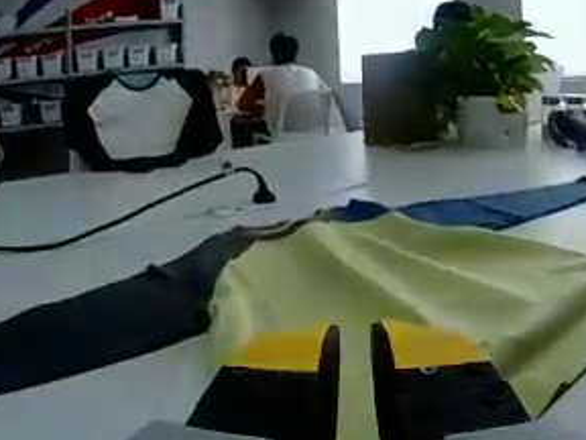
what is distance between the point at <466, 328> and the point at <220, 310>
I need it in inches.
7.5 inches.
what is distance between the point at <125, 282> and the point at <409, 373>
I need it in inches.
15.4 inches.
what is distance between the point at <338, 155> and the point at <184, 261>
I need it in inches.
25.6 inches.
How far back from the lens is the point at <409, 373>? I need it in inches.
3.5 inches.
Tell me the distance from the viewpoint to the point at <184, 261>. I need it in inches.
18.4 inches.
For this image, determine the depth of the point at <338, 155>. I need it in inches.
40.9 inches.
